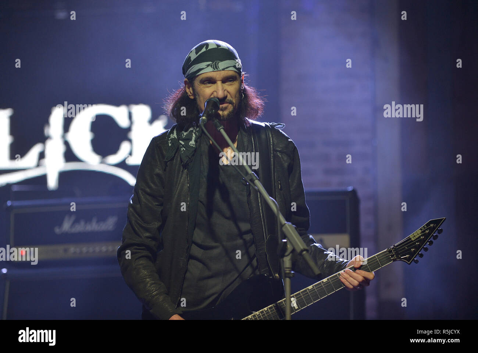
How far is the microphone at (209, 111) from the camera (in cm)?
568.7
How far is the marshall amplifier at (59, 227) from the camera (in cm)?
664.5
